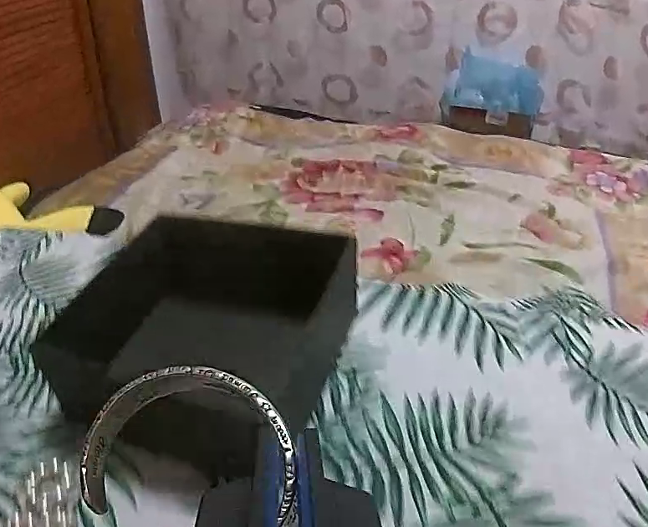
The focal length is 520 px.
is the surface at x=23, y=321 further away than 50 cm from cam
no
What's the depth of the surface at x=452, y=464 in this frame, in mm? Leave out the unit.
222
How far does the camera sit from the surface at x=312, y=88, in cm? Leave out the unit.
212.5
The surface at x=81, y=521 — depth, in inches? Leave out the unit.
7.8
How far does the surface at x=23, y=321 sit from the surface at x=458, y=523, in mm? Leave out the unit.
309
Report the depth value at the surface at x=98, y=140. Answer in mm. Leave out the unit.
1321
